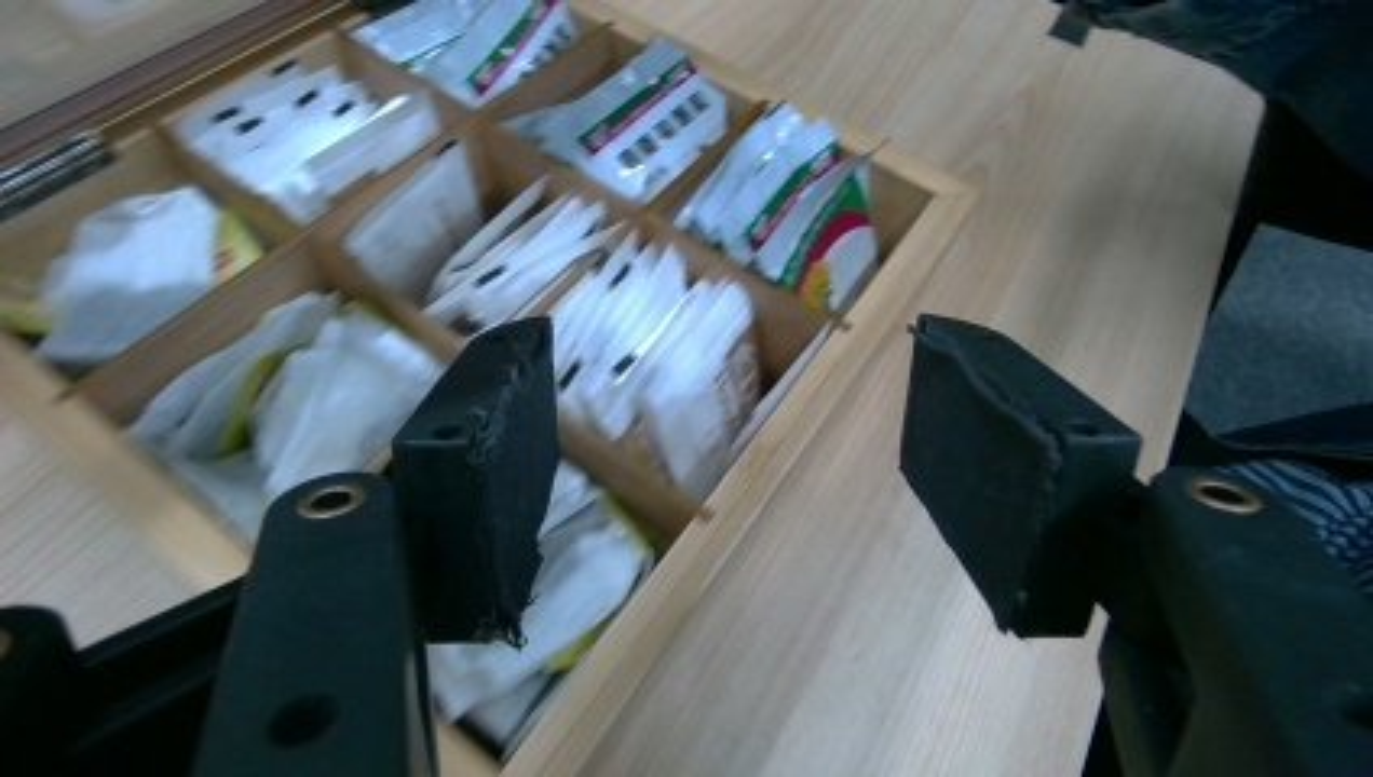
<question>The packet at (636, 127) width, in centimeters?</question>
<answer>3.9</answer>
<question>At what distance from the camera does the packet at (636, 127) appear, in centimeters?</question>
<answer>23.6</answer>
